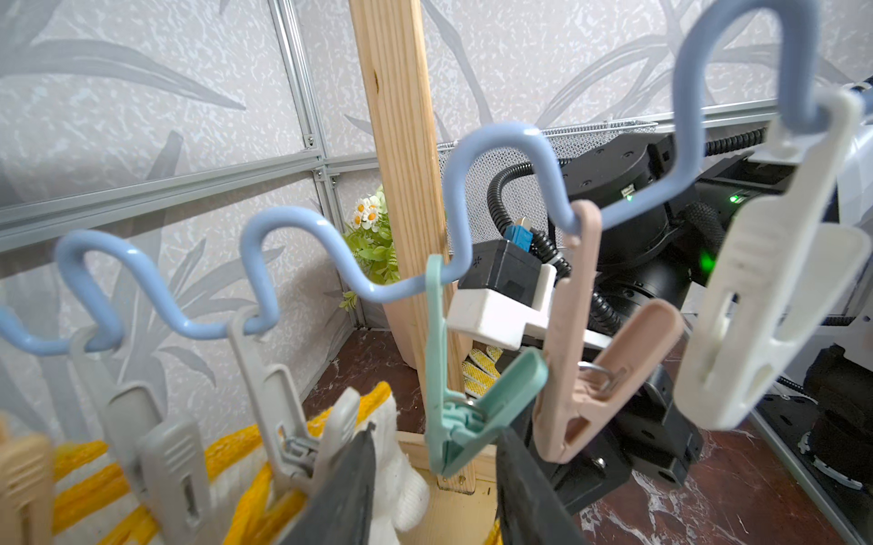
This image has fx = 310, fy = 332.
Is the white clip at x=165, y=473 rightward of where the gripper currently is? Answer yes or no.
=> no
